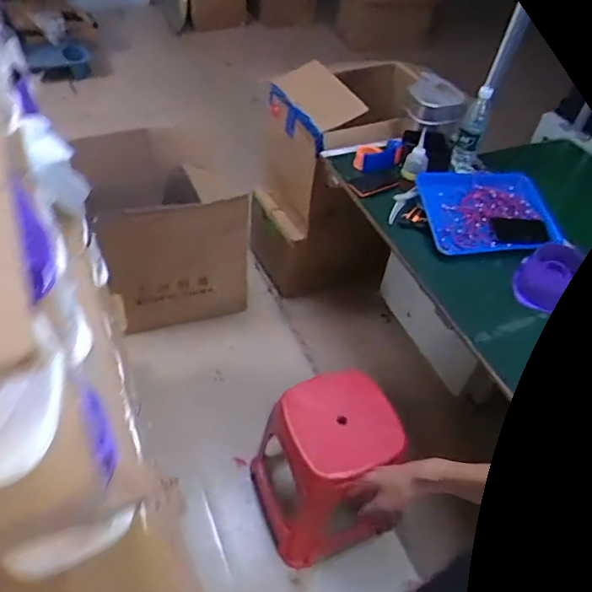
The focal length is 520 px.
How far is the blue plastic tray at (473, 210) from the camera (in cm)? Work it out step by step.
Opposite edges: (417, 177), (565, 240)
Real span ≈ 40.0 cm
Span in pixels = √((565 - 417)² + (240 - 177)²) = 161 px
Distance from the camera = focal length · real span / span in pixels = 520 · 40.0 / 161 = 129.2 cm
